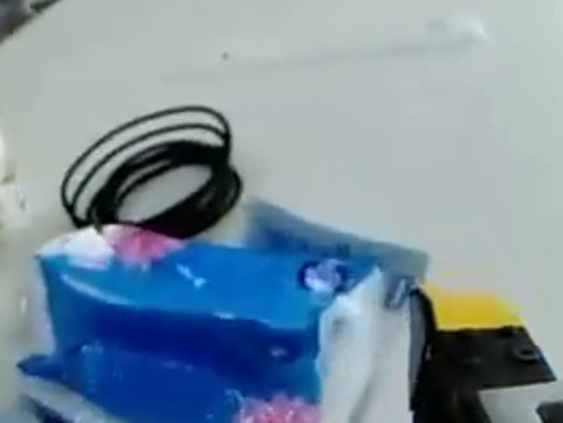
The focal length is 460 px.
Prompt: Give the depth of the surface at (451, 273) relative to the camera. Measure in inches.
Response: 8.0 inches

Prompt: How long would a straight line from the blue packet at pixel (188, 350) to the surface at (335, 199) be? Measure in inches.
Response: 5.0 inches

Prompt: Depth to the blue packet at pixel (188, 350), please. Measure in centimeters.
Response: 15.7 centimeters

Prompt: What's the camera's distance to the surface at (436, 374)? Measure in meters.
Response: 0.083 meters

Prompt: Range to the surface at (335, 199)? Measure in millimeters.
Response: 253 millimeters

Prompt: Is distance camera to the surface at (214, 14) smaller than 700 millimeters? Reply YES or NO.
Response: YES

